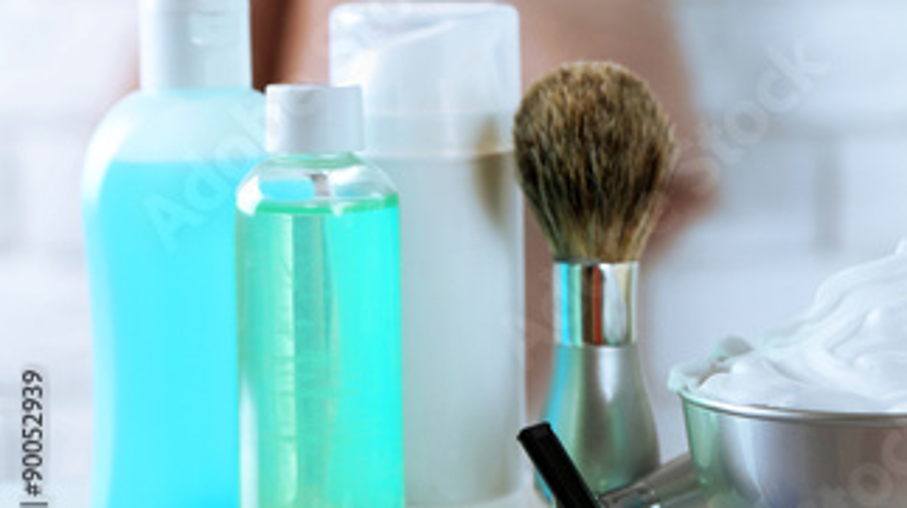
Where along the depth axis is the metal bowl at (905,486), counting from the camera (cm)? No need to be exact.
70cm
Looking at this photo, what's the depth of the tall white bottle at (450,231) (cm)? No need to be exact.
79cm
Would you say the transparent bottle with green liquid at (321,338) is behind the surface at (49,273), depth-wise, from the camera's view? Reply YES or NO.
NO
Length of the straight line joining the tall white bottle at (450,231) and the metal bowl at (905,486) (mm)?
167mm
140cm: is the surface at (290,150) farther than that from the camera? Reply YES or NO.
NO
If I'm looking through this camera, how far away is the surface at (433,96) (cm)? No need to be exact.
78cm
